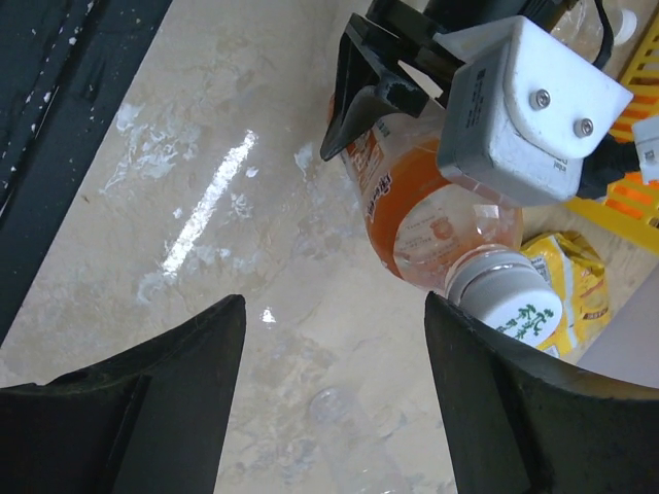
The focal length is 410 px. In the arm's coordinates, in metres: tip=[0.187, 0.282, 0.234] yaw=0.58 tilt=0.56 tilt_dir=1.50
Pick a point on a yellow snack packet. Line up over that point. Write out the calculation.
Yellow snack packet: at (563, 257)
Spot straight below the gripper: (239, 168)
Error right in the image ≈ 0.343 m
Error up in the image ≈ -0.117 m
Image right, in the arm's axes = (cos(yaw), sin(yaw)) = (cos(0.58), sin(0.58)) = (0.836, 0.548)
Image up, in the arm's axes = (-sin(yaw), cos(yaw)) = (-0.548, 0.836)
Move = error right * image right + error up * image up = 0.343 * (0.836, 0.548) + (-0.117) * (-0.548, 0.836) = (0.351, 0.090) m
New position = tip + move = (0.187, 0.282) + (0.351, 0.090) = (0.538, 0.372) m
Distance to move = sqrt(0.351^2 + 0.090^2) = 0.362 m
Lined up before the move (within 0.02 m)? 0.362 >= 0.02, so no
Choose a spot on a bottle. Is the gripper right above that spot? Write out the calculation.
Bottle: at (445, 239)
Spot straight below the gripper: (239, 168)
Error right in the image ≈ 0.039 m
Error up in the image ≈ 0.023 m (measured in the arm's xy plane; from this camera angle, the point appears below the landing spot)
Image right, in the arm's axes = (cos(yaw), sin(yaw)) = (cos(0.58), sin(0.58)) = (0.836, 0.548)
Image up, in the arm's axes = (-sin(yaw), cos(yaw)) = (-0.548, 0.836)
Move = error right * image right + error up * image up = 0.039 * (0.836, 0.548) + 0.023 * (-0.548, 0.836) = (0.020, 0.041) m
New position = tip + move = (0.187, 0.282) + (0.020, 0.041) = (0.207, 0.323) m
Distance to move = sqrt(0.020^2 + 0.041^2) = 0.046 m
Lined up (within 0.02 m)? 0.046 >= 0.02, so no
